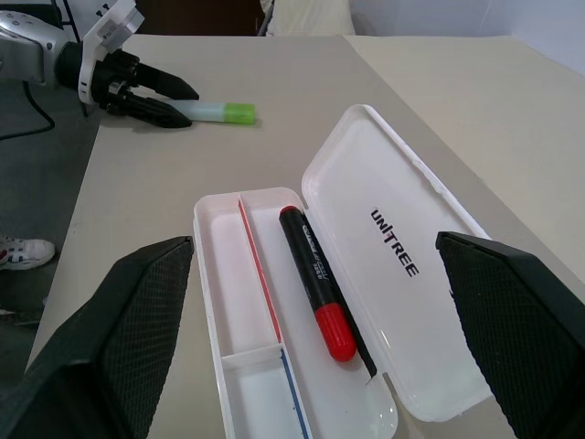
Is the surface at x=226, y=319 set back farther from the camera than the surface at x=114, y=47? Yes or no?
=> No
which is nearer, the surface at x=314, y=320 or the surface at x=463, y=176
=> The surface at x=314, y=320
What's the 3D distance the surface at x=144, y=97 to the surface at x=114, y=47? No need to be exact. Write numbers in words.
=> Sixty-five millimetres
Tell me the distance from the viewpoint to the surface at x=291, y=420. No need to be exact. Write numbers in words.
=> One hundred eighty-eight millimetres
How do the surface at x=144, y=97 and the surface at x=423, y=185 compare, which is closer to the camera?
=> The surface at x=423, y=185
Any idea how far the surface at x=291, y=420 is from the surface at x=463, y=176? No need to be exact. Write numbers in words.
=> Three hundred five millimetres
